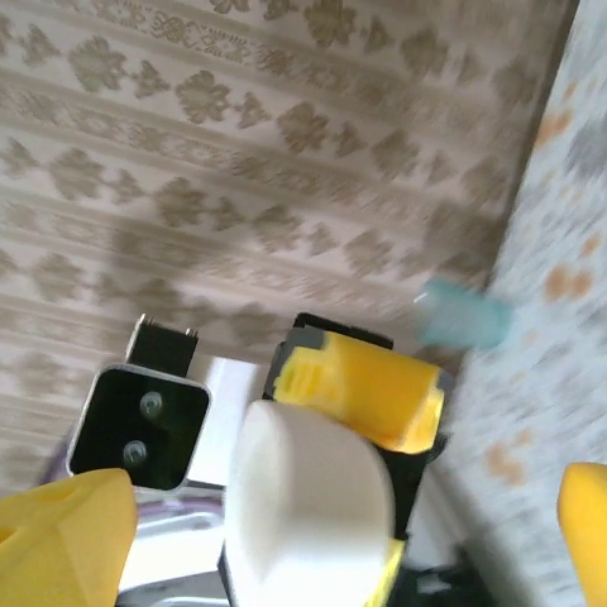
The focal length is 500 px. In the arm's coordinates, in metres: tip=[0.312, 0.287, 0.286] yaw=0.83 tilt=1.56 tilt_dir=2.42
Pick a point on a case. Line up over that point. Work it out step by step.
Case: pixel (306, 507)
Going straight down, the gripper lands at: (347, 491)
Error right in the picture ≈ -0.001 m
Error up in the picture ≈ -0.005 m
Picture right, in the arm's axes = (cos(yaw), sin(yaw)) = (cos(0.83), sin(0.83)) = (0.675, 0.738)
Picture up, in the arm's axes = (-sin(yaw), cos(yaw)) = (-0.738, 0.675)
Move = error right · picture right + error up · picture up = -0.001 · (0.675, 0.738) + (-0.005) · (-0.738, 0.675) = (0.003, -0.004) m
New position = tip + move = (0.312, 0.287) + (0.003, -0.004) = (0.315, 0.283) m
Distance to move = √(0.003² + (-0.004)²) = 0.005 m
Lined up to begin with (within 0.02 m)? 0.005 < 0.02, so yes
